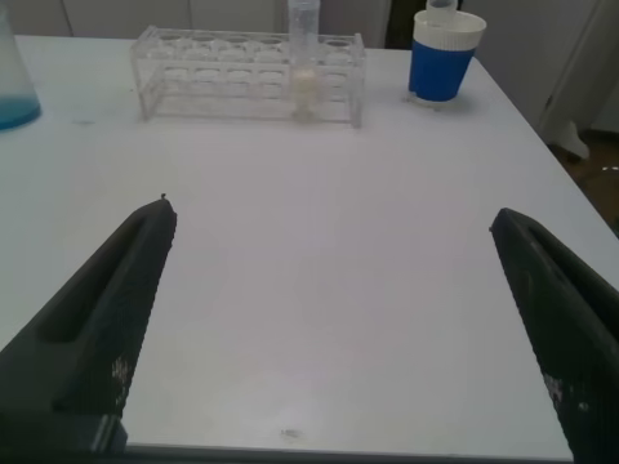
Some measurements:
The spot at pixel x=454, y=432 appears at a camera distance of 22 cm.
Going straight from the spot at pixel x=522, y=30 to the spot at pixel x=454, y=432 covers 153 cm.
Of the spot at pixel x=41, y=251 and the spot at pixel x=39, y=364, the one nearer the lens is the spot at pixel x=39, y=364.
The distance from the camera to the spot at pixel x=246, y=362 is 24 cm.
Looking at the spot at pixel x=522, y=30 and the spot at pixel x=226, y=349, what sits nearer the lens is the spot at pixel x=226, y=349.
